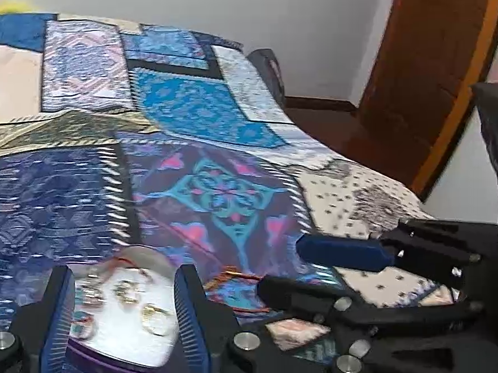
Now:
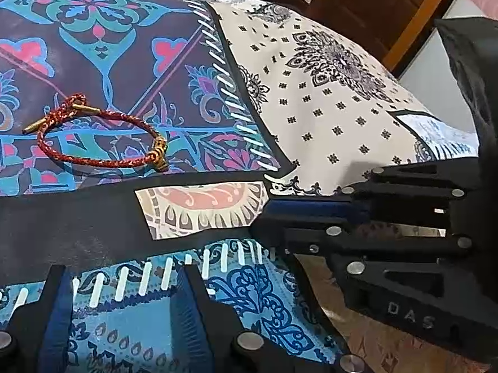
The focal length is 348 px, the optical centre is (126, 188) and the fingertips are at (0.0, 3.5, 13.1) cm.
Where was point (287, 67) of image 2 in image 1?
[350, 219]
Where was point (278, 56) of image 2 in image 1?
[343, 212]
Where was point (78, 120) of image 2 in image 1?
[232, 281]
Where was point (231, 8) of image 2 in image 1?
[309, 174]
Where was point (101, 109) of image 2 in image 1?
[243, 272]
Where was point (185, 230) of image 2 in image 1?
[295, 344]
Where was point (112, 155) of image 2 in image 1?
[252, 303]
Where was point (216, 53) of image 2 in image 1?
[303, 221]
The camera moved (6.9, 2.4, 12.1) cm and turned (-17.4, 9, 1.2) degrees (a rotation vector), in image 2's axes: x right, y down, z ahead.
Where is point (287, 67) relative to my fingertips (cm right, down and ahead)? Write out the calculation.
Match in image 1: (350, 219)
Lens distortion: too large to triangulate
Depth by eye ≈ 24.6 cm
Right of the camera ≈ 13.0 cm
Down from the camera ≈ -9.8 cm
Offset = (right, down, depth) - fingertips = (13.0, -9.8, 24.6) - (0.0, 3.5, 13.1) = (13.0, -13.3, 11.5) cm
If I closed now, would that point be between the fingertips? no
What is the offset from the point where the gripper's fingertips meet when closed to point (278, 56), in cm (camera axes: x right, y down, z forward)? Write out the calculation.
Match in image 1: (343, 212)
Lens distortion: too large to triangulate
Depth by eye ≈ 25.4 cm
Right of the camera ≈ 12.7 cm
Down from the camera ≈ -11.0 cm
Offset = (right, down, depth) - fingertips = (12.7, -11.0, 25.4) - (0.0, 3.5, 13.1) = (12.7, -14.5, 12.3) cm
If I closed now, would that point be between the fingertips? no
